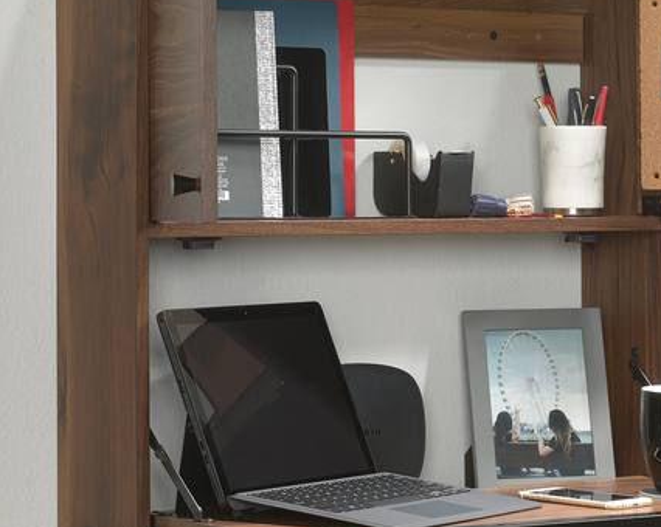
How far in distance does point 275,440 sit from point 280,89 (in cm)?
47

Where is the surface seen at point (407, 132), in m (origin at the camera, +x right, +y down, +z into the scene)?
(0.11, -0.18, 2.56)

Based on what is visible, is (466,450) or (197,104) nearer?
(197,104)

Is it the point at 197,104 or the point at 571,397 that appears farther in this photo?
the point at 571,397

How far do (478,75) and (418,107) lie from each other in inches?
4.4

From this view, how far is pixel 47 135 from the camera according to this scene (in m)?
2.34

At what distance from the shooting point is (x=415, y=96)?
2581 mm

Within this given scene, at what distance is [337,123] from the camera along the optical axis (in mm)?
2473

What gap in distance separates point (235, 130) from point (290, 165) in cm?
15

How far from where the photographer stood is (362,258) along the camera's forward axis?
256 centimetres

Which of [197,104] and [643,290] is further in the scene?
[643,290]

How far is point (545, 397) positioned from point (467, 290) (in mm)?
191

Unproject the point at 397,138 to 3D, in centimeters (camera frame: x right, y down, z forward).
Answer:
(9, -16, 238)

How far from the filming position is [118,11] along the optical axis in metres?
2.24

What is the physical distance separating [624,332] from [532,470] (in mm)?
248

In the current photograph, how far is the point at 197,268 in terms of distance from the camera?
8.04 ft

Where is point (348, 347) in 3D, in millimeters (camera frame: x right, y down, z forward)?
(25, 119, 2545)

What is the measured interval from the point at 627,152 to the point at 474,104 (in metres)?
0.23

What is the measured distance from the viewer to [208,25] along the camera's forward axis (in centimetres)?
212

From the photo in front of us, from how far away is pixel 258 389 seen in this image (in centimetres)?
237

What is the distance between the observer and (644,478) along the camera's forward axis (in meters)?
2.59
